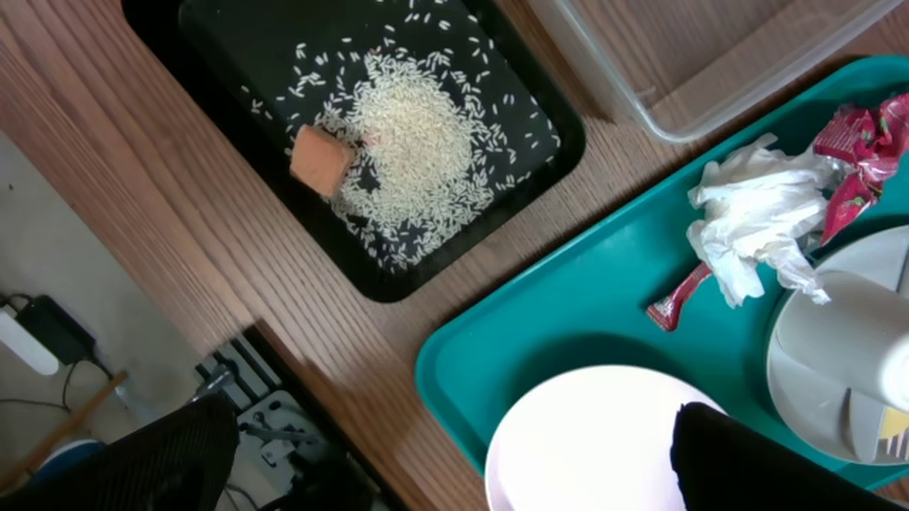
The horizontal offset in the image from the tool tip to the white plate seen at (810, 396) is 27.6 centimetres to the right.
The approach depth from the fingertips to the white plate seen at (810, 396) is about 20.1 centimetres.
From the fingertips, the distance to the cup comes to 31.4 centimetres.
